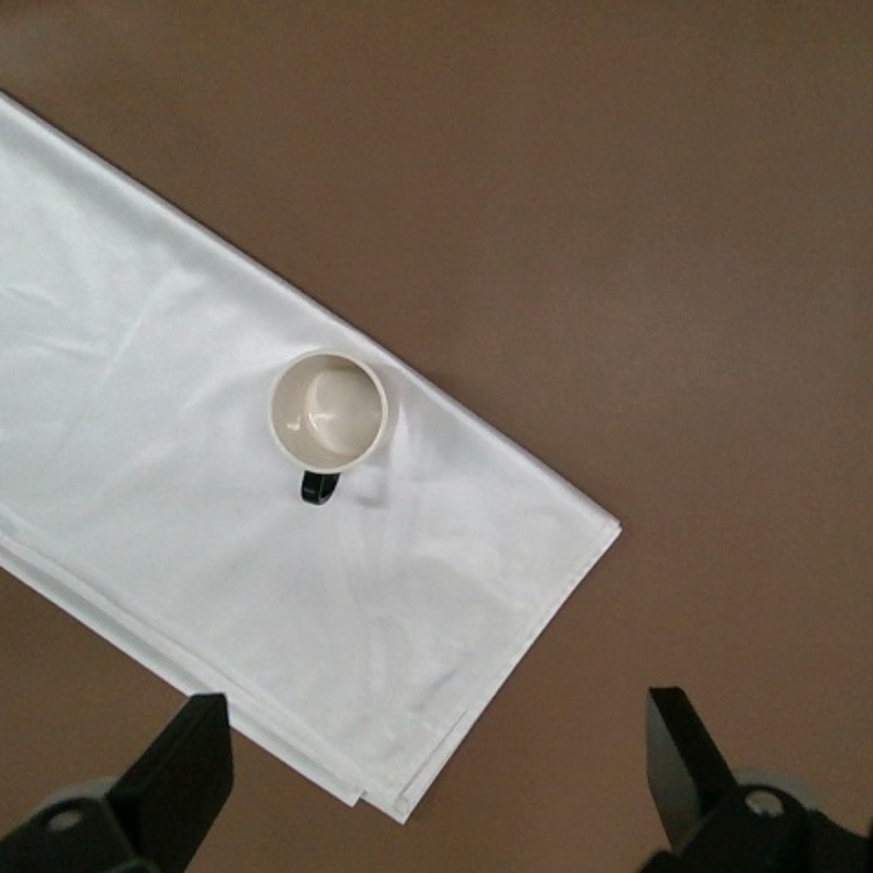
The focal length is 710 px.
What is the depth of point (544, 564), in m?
0.619
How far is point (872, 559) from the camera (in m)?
0.611
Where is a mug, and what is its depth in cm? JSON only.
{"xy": [330, 407], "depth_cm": 62.1}
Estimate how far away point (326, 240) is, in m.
0.617
